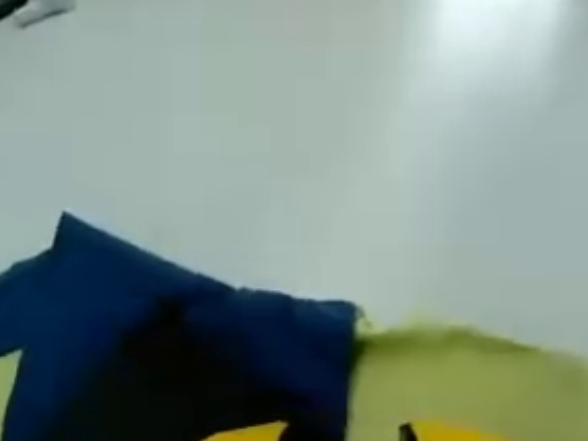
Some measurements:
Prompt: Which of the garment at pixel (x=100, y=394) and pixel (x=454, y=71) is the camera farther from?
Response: pixel (x=454, y=71)

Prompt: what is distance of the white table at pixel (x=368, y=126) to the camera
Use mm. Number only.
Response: 279

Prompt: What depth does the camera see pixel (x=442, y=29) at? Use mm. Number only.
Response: 438

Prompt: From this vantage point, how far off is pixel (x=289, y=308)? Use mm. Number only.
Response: 161

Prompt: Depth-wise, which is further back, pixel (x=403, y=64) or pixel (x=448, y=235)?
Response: pixel (x=403, y=64)

